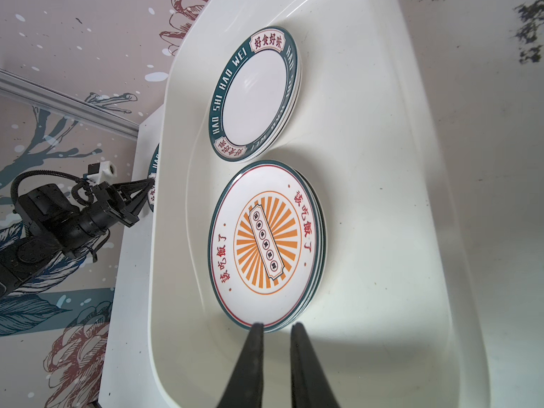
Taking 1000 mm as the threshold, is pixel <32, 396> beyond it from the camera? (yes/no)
No
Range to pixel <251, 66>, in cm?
That's 35.4 cm.
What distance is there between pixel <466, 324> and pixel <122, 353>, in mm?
About 675 mm, straight-line.
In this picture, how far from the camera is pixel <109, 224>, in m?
0.507 m from the camera.
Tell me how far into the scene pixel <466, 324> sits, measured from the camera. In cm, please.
10.0 cm or so.
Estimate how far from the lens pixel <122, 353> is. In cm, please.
Maybe 55.5 cm.
